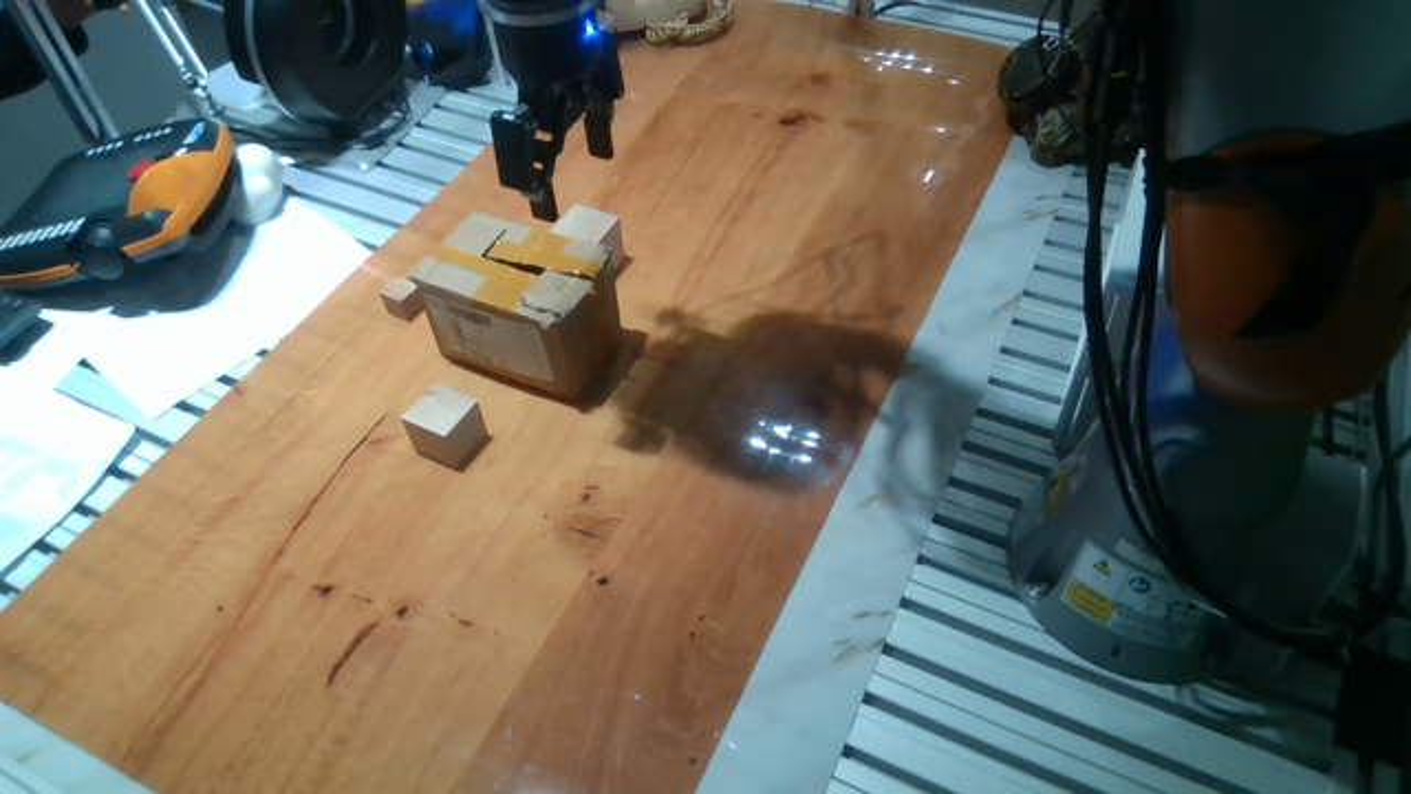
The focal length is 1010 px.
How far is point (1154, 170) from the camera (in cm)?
52.1
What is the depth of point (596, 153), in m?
0.863
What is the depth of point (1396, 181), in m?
0.453
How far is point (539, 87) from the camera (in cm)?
72.9
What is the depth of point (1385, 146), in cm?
44.9
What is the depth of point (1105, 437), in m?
0.698
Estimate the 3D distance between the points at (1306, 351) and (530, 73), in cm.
51.9
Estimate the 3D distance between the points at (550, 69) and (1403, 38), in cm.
50.4
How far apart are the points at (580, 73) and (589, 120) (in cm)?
11.0
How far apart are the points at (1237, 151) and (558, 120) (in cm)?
46.6
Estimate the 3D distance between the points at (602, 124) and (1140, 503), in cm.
50.4
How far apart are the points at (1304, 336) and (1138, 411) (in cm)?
20.1
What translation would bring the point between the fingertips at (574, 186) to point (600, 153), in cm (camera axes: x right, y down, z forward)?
2.0, -3.3, 2.2
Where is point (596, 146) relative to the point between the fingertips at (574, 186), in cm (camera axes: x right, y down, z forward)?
1.6, -3.7, 1.9
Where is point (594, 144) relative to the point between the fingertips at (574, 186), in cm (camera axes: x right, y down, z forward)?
1.4, -3.9, 1.8
